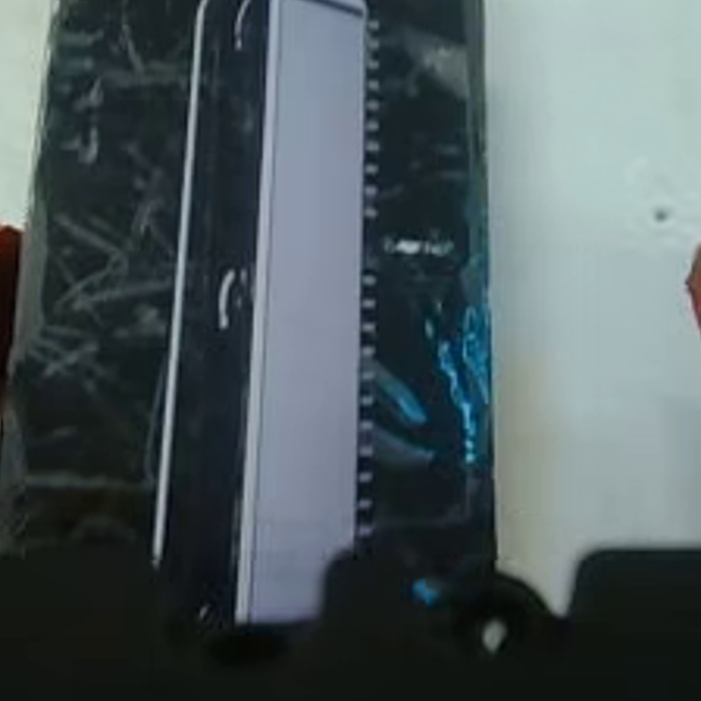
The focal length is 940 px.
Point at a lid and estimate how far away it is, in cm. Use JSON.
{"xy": [264, 308], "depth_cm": 10.7}
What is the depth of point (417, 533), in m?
0.10
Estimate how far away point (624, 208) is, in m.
0.16
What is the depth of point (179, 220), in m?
0.11
